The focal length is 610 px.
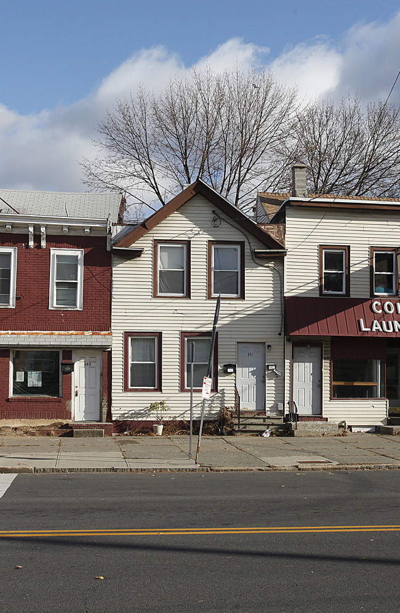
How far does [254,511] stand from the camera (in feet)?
31.3

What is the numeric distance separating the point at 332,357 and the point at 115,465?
9465 millimetres

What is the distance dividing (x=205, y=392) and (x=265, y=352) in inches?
246

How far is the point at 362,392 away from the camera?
2077 cm

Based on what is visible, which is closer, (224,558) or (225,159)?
(224,558)

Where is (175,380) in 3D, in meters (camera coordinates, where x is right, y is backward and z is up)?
(-0.78, -19.70, -2.37)

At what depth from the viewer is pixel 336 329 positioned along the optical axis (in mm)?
19609

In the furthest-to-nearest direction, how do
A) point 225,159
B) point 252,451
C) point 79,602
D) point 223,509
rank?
point 225,159 → point 252,451 → point 223,509 → point 79,602

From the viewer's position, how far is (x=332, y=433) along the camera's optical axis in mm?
19797

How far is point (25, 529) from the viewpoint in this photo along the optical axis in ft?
26.3

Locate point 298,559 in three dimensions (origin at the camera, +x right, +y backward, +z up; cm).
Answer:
(111, -692, -285)

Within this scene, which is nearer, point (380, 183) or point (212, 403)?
point (212, 403)

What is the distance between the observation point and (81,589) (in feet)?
19.3

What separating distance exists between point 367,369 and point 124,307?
849 centimetres

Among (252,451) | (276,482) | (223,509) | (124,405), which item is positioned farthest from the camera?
(124,405)

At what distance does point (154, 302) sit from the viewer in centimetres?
1980

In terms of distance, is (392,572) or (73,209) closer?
(392,572)

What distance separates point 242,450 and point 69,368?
6.04m

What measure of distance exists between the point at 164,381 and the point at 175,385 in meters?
0.37

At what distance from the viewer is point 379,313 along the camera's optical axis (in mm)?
19938

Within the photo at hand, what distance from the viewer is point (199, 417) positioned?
1972 cm

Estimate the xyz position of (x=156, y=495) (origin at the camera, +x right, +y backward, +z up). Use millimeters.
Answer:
(-769, -10711, -3290)

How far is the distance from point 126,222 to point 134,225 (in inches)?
430
